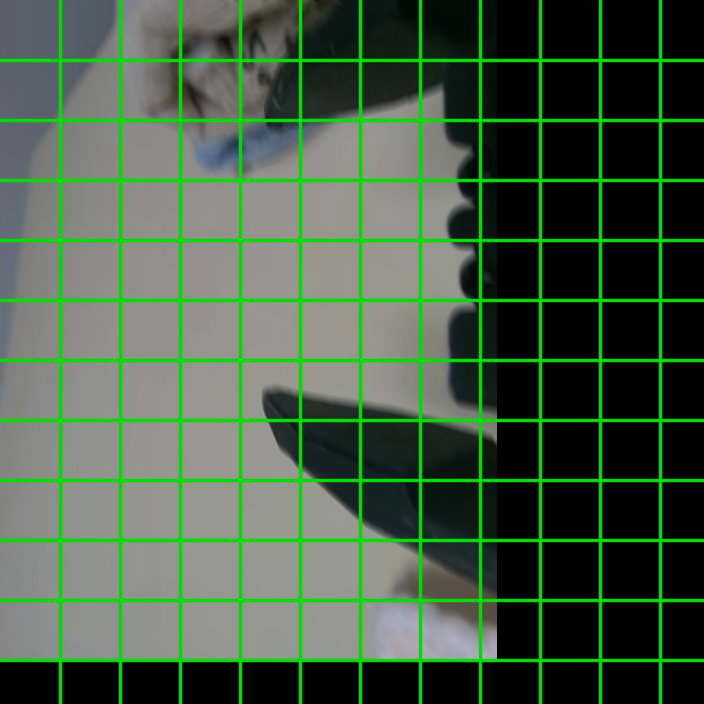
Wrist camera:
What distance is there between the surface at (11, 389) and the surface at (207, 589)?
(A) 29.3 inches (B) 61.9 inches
A
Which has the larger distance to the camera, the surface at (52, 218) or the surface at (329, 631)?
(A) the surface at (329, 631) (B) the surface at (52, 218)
B
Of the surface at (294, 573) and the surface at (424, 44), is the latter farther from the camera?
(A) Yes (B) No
B
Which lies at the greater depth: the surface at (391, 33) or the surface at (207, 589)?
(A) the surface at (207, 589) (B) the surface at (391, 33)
A
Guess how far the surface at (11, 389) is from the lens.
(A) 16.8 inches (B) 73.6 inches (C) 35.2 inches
C
